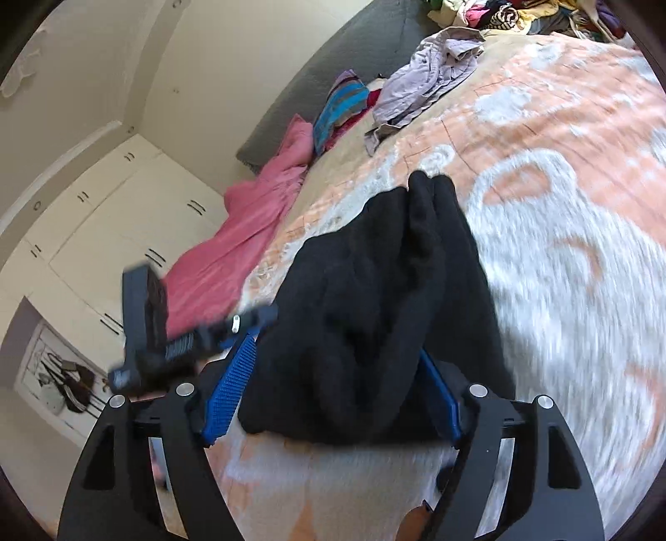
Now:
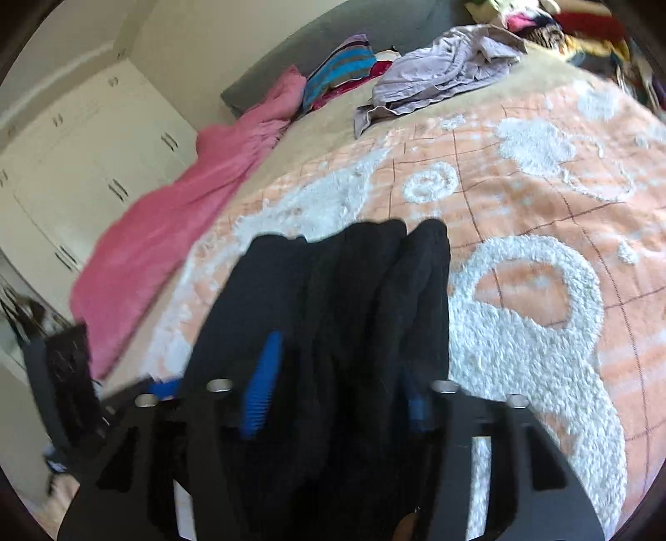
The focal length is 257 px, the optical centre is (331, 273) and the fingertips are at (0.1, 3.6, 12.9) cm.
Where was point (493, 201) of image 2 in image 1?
[480, 151]
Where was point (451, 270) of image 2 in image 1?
[463, 199]
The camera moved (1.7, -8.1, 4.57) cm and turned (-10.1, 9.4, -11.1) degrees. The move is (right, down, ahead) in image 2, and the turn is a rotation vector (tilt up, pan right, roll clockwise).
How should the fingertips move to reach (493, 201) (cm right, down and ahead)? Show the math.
In image 1: (480, 151)
Lens distortion: too large to triangulate
Depth by eye ≈ 17.6 cm
Right of the camera ≈ 13.5 cm
Down from the camera ≈ -6.0 cm
Offset = (right, down, depth) - fingertips = (13.5, -6.0, 17.6) - (0.1, 3.6, 12.9) = (13.4, -9.6, 4.7) cm
Is that point where the fingertips would close? no
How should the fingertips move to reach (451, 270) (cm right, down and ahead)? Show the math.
In image 1: (463, 199)
Lens distortion: too large to triangulate
Depth by eye ≈ 16.5 cm
Right of the camera ≈ 8.4 cm
Down from the camera ≈ -0.2 cm
Offset = (right, down, depth) - fingertips = (8.4, -0.2, 16.5) - (0.1, 3.6, 12.9) = (8.3, -3.8, 3.6) cm
Is that point where the fingertips would close? no
